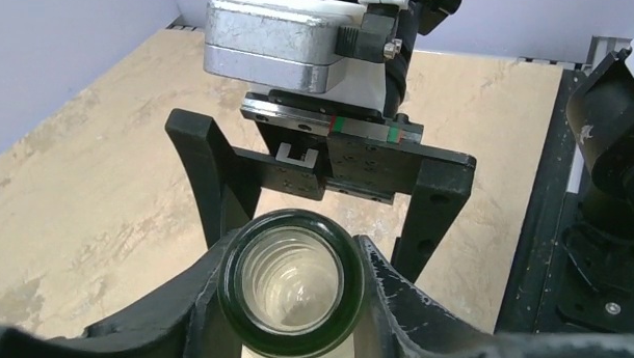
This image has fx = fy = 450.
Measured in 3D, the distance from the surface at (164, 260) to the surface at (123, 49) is 51.5 centimeters.
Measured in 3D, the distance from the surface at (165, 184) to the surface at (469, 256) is 35.4 centimeters.
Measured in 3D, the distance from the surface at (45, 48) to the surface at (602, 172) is 76.4 centimeters.
